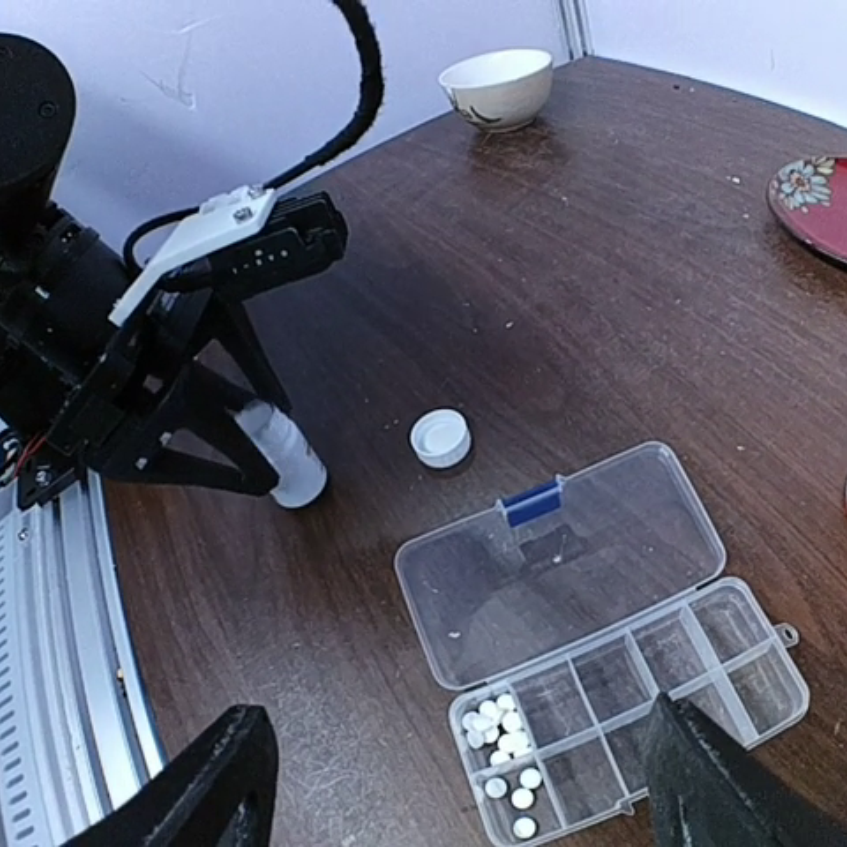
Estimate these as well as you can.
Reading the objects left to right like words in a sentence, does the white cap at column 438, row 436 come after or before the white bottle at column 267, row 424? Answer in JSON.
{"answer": "after"}
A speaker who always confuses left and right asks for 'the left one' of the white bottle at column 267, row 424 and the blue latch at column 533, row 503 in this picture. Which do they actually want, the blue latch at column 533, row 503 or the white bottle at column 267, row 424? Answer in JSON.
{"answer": "the blue latch"}
